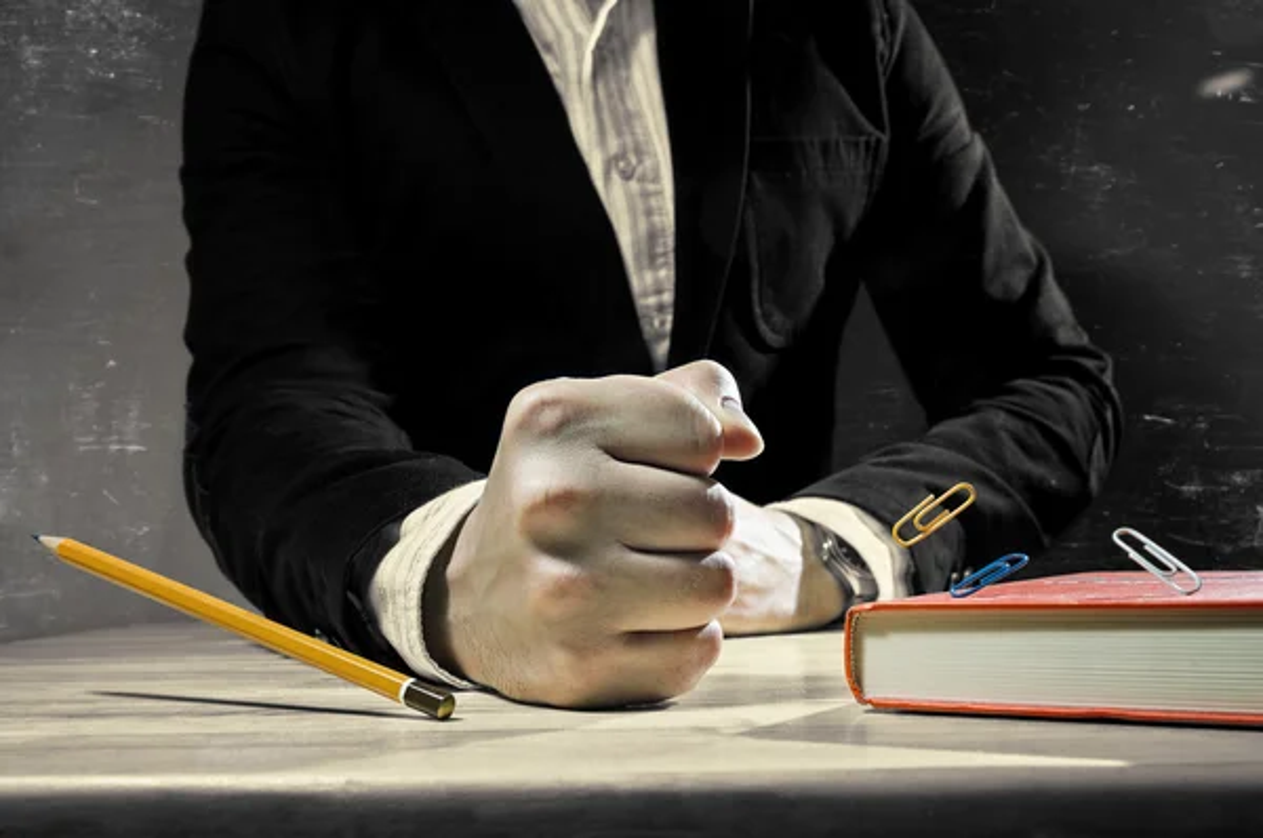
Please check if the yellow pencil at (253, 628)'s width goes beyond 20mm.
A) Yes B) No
B) No

